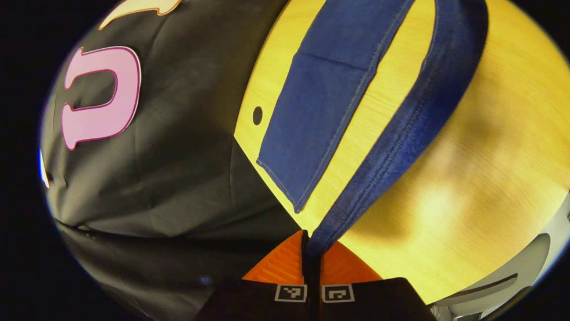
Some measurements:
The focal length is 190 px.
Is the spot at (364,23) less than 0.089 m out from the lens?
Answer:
no
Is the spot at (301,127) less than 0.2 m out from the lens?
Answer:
no
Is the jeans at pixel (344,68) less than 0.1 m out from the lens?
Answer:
no
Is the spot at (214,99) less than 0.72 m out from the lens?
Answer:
yes
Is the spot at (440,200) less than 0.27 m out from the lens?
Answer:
yes
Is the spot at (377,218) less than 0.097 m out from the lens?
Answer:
no
